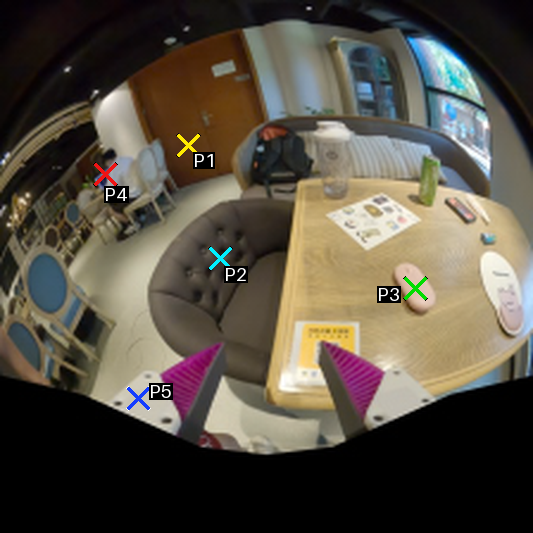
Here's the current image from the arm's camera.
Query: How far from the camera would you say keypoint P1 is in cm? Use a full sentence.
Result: The distance between the lens and keypoint P1 is 263 cm.
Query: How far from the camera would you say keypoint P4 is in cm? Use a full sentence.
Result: Along the camera's viewing axis, keypoint P4 is 173 cm out.
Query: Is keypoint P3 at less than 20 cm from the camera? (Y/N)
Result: N
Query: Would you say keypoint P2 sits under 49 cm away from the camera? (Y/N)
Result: N
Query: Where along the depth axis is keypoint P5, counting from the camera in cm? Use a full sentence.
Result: Judging by eye, keypoint P5 is 7 cm from the camera.
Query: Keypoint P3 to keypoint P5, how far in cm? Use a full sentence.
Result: Measured point to point, keypoint P3 and keypoint P5 are 38 cm apart.
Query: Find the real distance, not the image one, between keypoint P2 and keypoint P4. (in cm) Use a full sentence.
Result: The 3D distance between keypoint P2 and keypoint P4 comes to 232 cm.
